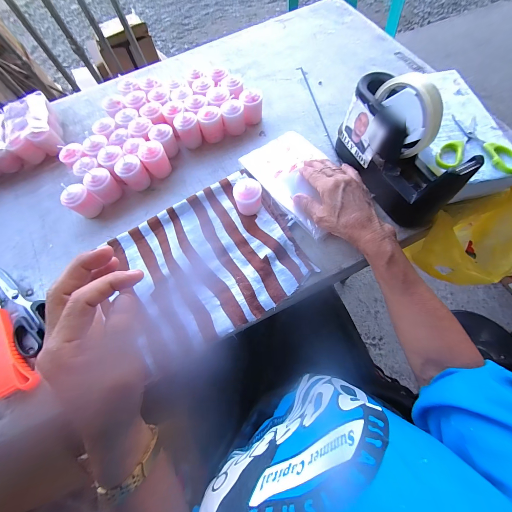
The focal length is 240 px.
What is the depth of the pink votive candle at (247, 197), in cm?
33.9
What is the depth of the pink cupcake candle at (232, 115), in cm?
40.5
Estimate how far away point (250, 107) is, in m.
0.396
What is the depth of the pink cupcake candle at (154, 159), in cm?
38.0
